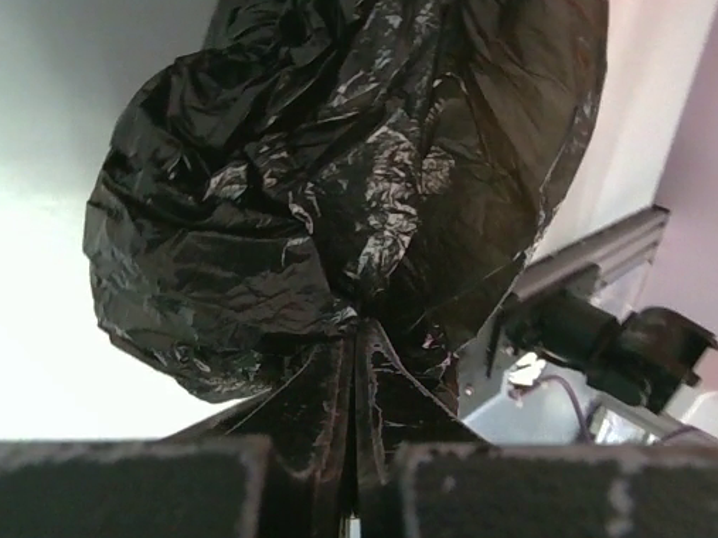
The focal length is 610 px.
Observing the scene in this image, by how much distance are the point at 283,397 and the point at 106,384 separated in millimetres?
224

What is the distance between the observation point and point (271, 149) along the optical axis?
147mm

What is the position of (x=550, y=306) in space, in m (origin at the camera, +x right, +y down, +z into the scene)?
(0.189, 0.037, 0.604)

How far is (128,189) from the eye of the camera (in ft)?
0.498

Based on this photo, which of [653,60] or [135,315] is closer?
[135,315]

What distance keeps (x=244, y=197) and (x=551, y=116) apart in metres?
0.086

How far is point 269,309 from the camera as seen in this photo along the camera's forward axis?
14.2 centimetres

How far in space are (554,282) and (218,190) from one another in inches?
20.12

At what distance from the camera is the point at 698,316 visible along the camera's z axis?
82.5cm

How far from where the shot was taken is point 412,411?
0.087 m

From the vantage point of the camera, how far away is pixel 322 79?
0.148m

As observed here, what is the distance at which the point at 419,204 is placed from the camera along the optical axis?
0.149m

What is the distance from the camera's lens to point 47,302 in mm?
247

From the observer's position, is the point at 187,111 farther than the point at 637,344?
No

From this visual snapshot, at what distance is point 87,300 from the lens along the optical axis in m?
0.260

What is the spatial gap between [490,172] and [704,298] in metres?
0.787

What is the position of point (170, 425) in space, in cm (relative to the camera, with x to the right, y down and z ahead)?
(-10.1, 8.4, 32.7)

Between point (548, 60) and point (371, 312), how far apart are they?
8.4 cm

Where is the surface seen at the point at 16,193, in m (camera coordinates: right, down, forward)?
(-0.125, -0.028, 0.221)

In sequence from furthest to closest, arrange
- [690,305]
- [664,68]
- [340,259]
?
[690,305]
[664,68]
[340,259]

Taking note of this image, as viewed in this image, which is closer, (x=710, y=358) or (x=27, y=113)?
(x=27, y=113)

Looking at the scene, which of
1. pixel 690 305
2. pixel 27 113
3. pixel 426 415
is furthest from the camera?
pixel 690 305

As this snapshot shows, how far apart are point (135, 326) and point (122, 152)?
0.045 meters
